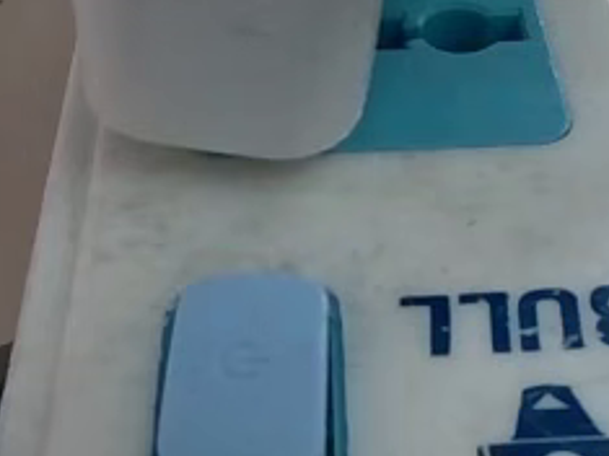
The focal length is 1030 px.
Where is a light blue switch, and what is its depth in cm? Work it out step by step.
Location: (244, 439)
Opposite edges: (161, 397), (327, 397)
Apparent size = 327 - 161 = 166 px
Actual size ≈ 1.1 cm
Distance = focal length * actual size / apparent size = 1030 * 1.1 / 166 = 6.8 cm
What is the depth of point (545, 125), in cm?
8.7
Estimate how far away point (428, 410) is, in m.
0.071
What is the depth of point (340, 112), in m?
0.084
